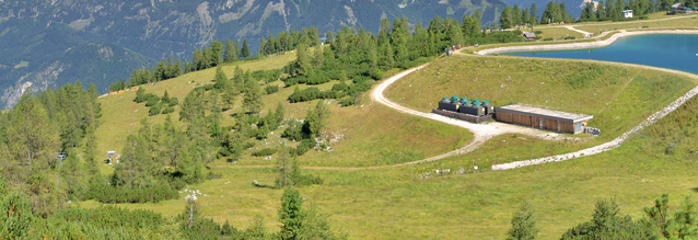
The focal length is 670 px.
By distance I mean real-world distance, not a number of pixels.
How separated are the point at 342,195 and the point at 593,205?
24.6 m

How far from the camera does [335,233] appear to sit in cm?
5185

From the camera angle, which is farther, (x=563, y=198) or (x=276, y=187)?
(x=276, y=187)

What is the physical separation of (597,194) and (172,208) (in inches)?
1539

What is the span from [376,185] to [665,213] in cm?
5919

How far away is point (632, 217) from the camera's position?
50.2m

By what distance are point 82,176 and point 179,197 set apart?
36.8ft

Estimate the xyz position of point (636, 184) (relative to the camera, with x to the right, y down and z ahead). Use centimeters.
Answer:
(2621, 593, 6686)

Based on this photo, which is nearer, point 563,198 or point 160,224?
point 160,224

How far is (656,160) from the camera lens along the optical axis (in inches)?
2990

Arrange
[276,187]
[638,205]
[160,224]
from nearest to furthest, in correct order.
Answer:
1. [160,224]
2. [638,205]
3. [276,187]

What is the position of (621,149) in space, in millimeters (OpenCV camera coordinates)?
(29642, 3175, 79276)

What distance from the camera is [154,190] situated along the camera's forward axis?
7257 cm

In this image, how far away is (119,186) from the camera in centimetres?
7637

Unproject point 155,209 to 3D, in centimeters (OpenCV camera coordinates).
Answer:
(-1860, 851, 6231)

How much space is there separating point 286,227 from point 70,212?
16.4m

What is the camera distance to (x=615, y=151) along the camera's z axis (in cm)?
7906

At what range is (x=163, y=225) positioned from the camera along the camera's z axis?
128 ft

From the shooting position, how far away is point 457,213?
6219cm

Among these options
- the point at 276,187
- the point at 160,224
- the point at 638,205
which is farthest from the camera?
the point at 276,187

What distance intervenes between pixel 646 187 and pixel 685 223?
55.1 meters

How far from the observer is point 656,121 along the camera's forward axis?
8399 centimetres
